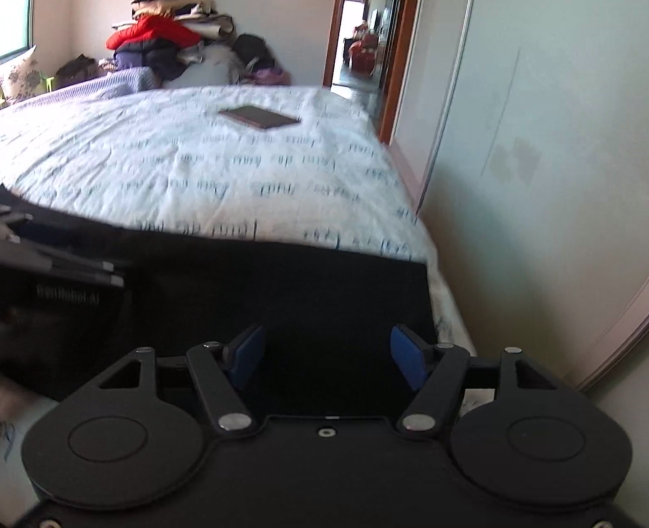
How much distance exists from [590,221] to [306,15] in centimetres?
256.3

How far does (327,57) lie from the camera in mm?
2176

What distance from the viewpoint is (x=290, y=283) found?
18.5cm

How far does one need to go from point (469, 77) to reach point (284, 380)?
0.807 meters

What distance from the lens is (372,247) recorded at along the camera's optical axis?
229mm

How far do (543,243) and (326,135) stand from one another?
0.368m

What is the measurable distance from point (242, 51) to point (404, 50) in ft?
4.534

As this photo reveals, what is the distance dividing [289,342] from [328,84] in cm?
271.2

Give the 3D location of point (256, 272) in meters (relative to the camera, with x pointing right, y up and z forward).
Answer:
(-0.042, -0.005, 0.190)

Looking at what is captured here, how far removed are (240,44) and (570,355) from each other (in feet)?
8.726

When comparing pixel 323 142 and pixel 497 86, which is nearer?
pixel 323 142

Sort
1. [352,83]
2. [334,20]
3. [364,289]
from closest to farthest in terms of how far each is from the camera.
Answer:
[364,289] < [334,20] < [352,83]

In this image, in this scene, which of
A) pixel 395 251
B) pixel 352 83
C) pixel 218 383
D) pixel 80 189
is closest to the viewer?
pixel 218 383

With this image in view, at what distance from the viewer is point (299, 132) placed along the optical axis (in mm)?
397

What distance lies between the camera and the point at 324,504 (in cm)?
3.8

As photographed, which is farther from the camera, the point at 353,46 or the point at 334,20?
the point at 353,46

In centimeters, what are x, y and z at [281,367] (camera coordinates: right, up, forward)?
(-2.1, -5.1, 14.6)

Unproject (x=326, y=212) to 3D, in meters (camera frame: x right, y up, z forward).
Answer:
(0.001, 0.042, 0.253)

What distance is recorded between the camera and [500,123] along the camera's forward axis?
50.6 cm

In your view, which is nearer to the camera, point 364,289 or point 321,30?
point 364,289

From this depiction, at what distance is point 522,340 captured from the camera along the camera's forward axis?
0.428m

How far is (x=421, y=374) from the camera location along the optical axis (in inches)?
3.56

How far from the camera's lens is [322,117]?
46.7 cm
